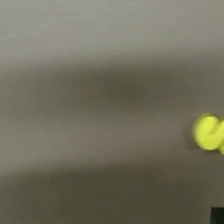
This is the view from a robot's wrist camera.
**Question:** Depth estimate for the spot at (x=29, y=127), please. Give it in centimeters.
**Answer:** The spot at (x=29, y=127) sits about 24.2 cm away.

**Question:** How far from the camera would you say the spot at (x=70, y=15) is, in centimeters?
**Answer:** The spot at (x=70, y=15) sits about 23.0 cm away.

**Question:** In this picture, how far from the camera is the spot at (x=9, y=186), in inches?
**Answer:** Its depth is about 9.8 in.

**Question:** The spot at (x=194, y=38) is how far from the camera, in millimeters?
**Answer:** It's about 236 mm away.

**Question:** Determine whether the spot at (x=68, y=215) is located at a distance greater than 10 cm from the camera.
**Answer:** yes

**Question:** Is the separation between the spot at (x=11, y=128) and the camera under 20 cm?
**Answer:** no

